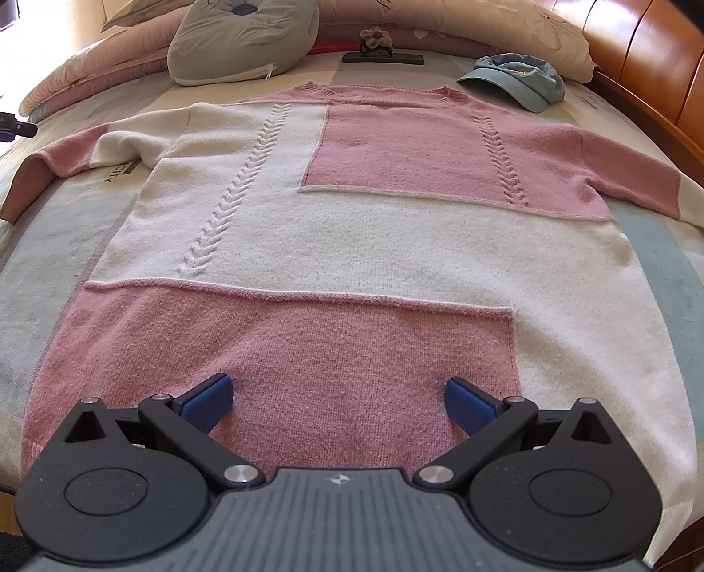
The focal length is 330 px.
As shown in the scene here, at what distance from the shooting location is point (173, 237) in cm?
21.6

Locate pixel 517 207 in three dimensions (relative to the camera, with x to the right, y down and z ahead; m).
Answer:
(0.131, -0.064, 0.235)

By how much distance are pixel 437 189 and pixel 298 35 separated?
0.479 meters

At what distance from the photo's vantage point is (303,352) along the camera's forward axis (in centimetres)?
16.2

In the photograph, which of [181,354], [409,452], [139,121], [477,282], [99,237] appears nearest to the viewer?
[409,452]

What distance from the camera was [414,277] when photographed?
0.190 metres

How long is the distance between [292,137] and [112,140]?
24.6cm

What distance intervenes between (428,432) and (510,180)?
0.227 meters

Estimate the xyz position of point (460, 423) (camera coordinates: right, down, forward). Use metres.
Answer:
(0.045, 0.055, 0.122)

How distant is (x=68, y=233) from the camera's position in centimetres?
24.1

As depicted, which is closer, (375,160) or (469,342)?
(469,342)

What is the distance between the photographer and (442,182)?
253 millimetres

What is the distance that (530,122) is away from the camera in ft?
1.100

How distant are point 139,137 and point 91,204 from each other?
3.78 inches

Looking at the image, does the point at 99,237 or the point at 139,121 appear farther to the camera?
the point at 139,121

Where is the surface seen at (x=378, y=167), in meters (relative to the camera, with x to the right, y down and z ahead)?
(0.023, -0.100, 0.267)

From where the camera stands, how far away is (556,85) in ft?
1.458

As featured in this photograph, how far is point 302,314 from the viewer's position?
177 millimetres

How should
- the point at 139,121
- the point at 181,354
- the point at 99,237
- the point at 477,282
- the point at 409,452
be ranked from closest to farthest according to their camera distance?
1. the point at 409,452
2. the point at 181,354
3. the point at 477,282
4. the point at 99,237
5. the point at 139,121

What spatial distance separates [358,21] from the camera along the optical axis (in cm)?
59.7

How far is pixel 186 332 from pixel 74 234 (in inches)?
8.20

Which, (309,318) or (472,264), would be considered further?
(472,264)

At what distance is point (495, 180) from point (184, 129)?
34.4 cm
